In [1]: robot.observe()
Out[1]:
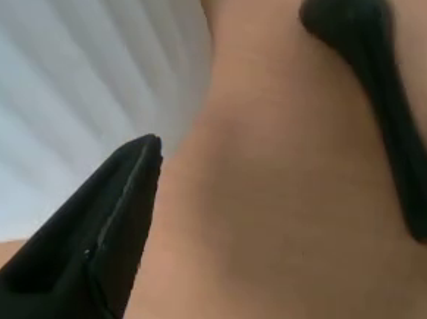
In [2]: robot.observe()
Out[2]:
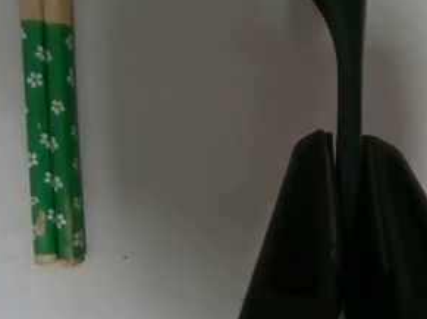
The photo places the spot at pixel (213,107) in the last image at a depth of 164 millimeters.
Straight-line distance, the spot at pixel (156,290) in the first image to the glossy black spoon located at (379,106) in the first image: 141 millimeters.
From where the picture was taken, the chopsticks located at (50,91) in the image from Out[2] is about 161 millimeters away.
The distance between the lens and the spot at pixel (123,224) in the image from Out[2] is 169 millimeters.
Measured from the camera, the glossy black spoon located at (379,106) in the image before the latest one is 236 millimeters away.
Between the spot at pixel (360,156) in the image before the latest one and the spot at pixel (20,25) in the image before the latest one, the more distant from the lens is the spot at pixel (360,156) in the image before the latest one.
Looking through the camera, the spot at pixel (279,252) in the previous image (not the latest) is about 226 millimeters away.
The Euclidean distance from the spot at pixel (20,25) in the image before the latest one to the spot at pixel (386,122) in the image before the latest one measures 165 millimeters.
